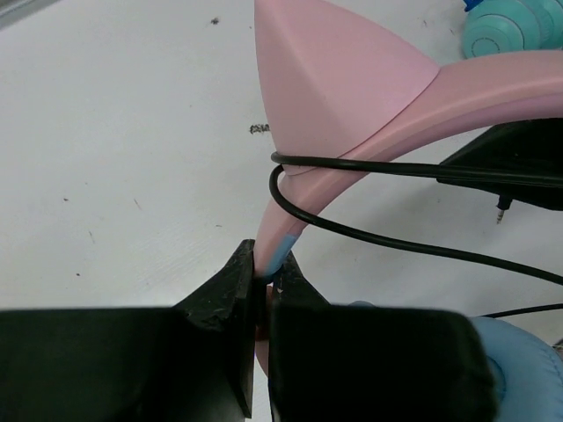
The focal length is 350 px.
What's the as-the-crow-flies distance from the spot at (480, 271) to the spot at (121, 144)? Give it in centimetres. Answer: 45 centimetres
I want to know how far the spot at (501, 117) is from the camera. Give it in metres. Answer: Somewhere near 0.07 metres.
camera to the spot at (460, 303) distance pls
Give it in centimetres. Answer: The spot at (460, 303) sits about 38 centimetres away.
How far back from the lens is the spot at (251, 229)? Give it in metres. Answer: I'd estimate 0.40 metres.
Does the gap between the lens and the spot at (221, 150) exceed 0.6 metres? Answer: No
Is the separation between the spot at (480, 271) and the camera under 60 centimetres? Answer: Yes
